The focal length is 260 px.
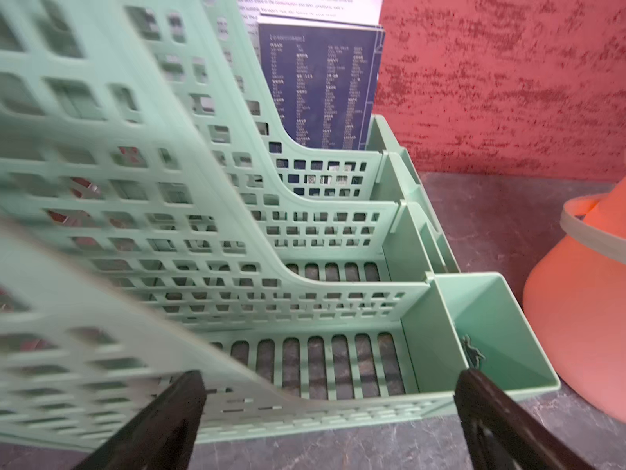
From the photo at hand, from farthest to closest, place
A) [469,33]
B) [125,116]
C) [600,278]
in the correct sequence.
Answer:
[469,33] > [600,278] > [125,116]

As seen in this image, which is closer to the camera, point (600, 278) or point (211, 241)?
point (211, 241)

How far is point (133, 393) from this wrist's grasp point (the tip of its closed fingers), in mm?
81

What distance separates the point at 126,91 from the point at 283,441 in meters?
0.238

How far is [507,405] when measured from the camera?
0.070m

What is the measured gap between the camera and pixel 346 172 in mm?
330

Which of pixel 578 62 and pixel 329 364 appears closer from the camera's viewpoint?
pixel 329 364

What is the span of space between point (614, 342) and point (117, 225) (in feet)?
1.171

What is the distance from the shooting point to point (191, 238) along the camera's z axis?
0.159m

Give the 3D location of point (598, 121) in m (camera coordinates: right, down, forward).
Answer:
(0.470, -0.174, 0.401)

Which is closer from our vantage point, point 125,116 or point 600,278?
point 125,116

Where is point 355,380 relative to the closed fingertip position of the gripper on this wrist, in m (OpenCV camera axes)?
(0.033, 0.074, 0.145)

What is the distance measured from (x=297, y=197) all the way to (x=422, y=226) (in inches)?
5.61

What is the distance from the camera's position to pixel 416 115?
39.6cm

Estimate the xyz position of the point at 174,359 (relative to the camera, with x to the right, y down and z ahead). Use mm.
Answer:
(-44, 37, 87)

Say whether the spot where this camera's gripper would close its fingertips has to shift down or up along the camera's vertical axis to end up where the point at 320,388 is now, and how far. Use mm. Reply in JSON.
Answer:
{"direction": "down", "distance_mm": 79}

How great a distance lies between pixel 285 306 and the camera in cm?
23.0

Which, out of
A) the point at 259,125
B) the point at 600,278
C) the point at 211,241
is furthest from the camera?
the point at 259,125

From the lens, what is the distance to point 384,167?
1.047 ft

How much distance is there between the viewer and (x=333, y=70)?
0.282 metres

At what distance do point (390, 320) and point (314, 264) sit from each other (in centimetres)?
10.3

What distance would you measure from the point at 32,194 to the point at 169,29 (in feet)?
0.347

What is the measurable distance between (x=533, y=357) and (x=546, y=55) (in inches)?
14.80

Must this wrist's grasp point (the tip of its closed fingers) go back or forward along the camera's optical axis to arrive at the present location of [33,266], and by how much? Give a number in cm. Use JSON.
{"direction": "back", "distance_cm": 4.4}

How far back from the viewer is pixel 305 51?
265mm

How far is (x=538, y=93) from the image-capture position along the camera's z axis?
0.369 meters

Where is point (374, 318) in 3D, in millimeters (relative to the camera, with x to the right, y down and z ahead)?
(62, 78, 260)
